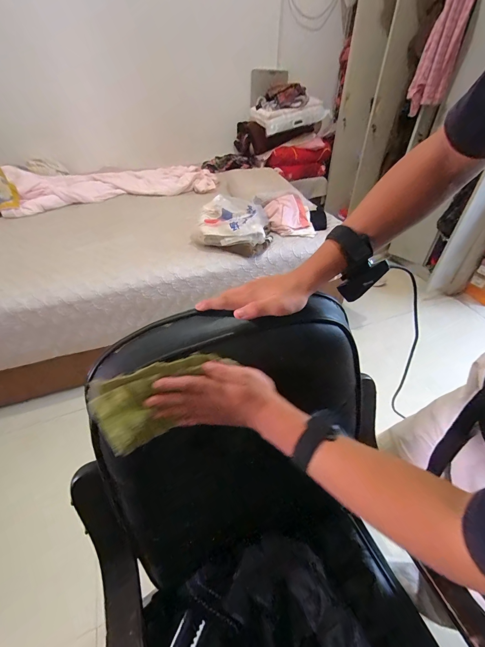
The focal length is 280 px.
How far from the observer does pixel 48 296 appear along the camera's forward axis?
3.551 ft

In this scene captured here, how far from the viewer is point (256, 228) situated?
126.9cm

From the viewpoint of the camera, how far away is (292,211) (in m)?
1.458

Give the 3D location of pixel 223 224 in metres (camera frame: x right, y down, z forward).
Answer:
(-0.085, -0.441, 1.274)

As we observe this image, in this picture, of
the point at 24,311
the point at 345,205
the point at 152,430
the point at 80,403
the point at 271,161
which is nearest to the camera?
the point at 152,430

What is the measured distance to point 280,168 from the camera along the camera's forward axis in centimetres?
229.8

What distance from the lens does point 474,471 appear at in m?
0.381

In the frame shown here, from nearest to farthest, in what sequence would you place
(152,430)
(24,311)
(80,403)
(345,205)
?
(152,430) < (24,311) < (80,403) < (345,205)

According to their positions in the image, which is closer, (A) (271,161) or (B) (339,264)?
(B) (339,264)

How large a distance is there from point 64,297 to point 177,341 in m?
0.958

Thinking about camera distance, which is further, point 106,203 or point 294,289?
point 106,203

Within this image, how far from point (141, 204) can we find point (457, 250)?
2021mm

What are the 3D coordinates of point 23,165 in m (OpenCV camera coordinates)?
(-1.404, -1.012, 1.825)

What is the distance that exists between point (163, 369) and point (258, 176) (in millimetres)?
2173

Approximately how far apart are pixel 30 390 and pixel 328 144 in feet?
8.821

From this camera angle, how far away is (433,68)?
1.526 m

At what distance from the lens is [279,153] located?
89.10 inches

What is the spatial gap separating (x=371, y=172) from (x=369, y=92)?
26.18 inches

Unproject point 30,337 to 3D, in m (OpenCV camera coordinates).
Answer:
(-0.792, 0.052, 1.062)

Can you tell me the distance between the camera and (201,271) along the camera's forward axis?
4.056 ft

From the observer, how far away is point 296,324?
1.318 ft

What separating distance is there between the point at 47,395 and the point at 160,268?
0.810 metres

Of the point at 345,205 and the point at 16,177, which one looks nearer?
the point at 16,177
